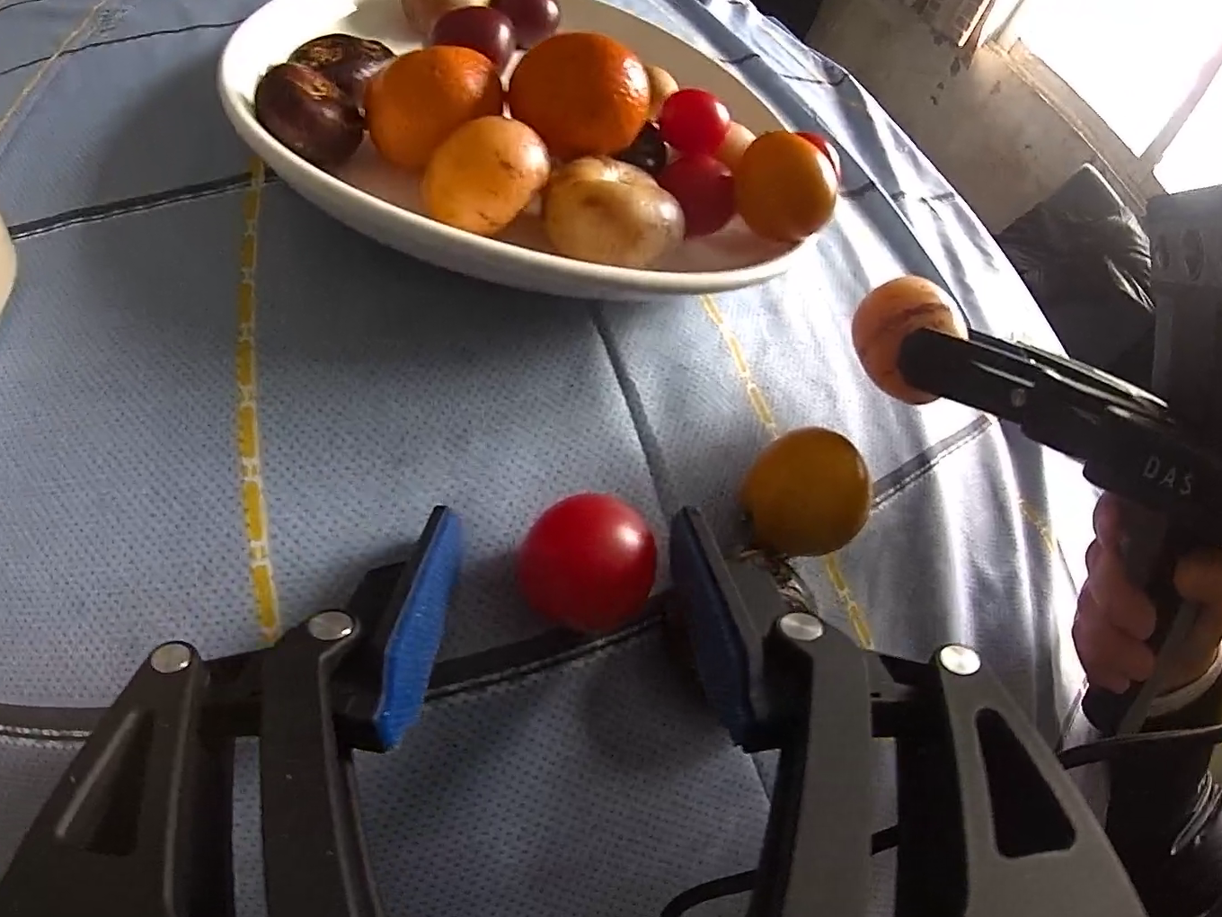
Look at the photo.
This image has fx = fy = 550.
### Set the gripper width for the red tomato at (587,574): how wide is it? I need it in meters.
The red tomato at (587,574) has a width of 0.030 metres.

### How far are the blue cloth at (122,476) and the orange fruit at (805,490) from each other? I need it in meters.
In the real scene, the blue cloth at (122,476) and the orange fruit at (805,490) are separated by 0.175 metres, point to point.

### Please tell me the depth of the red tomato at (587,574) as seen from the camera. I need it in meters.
The camera is separated from the red tomato at (587,574) by 0.106 metres.

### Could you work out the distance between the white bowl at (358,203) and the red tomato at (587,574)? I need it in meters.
From the white bowl at (358,203) to the red tomato at (587,574) it is 0.099 metres.

